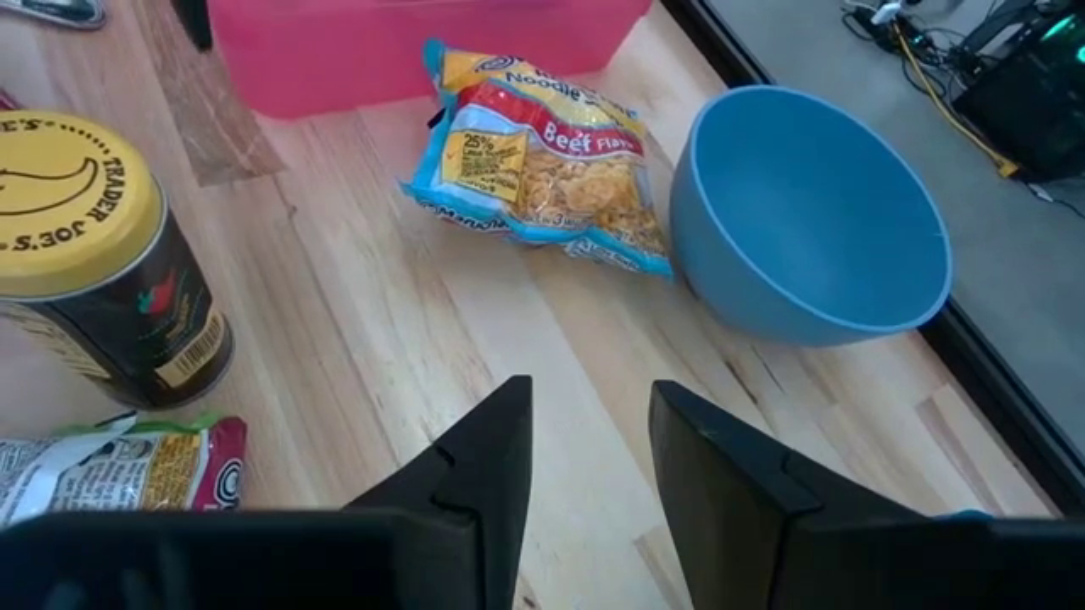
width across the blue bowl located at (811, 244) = 14.8 cm
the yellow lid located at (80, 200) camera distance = 13.3 cm
